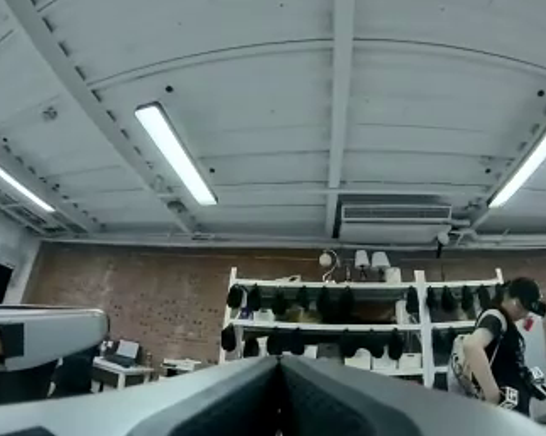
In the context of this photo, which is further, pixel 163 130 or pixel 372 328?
pixel 372 328

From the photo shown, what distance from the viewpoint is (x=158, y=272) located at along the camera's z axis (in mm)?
3558

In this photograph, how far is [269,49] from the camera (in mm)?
1546

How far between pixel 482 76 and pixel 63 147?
409.0cm

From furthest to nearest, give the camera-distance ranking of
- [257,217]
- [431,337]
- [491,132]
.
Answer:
[257,217]
[431,337]
[491,132]

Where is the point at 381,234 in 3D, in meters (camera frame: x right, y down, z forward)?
(1.307, 0.188, 2.935)

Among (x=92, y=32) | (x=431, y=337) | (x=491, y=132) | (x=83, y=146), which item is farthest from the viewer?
(x=83, y=146)

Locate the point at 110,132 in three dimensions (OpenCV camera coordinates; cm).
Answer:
(-150.9, -80.5, 211.4)

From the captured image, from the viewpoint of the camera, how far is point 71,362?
6.745 feet

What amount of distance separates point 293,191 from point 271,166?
14.10 inches

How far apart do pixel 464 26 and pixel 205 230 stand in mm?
3778

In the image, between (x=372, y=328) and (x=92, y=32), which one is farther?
(x=372, y=328)

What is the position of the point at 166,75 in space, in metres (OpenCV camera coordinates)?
(-0.813, -1.095, 1.750)

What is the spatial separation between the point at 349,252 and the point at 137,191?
2.903 metres

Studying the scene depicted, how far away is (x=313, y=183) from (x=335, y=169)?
523 mm

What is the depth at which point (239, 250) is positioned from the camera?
355.0cm

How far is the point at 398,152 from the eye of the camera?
2.230 metres

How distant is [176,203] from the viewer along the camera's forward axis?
2695 millimetres

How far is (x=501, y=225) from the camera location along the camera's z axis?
2.889 meters

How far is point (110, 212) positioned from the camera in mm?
3737

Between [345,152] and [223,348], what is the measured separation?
221.7cm

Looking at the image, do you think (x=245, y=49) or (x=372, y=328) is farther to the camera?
(x=372, y=328)

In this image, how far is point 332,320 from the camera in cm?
234.5
